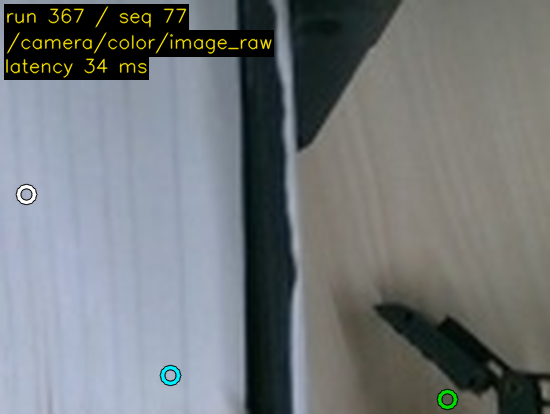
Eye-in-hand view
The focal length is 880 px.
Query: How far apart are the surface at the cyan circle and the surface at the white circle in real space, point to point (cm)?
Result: 2.2 cm
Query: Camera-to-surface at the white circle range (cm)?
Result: 7.6 cm
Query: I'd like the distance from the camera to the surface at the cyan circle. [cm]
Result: 8.3 cm
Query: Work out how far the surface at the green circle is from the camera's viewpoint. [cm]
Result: 32.8 cm
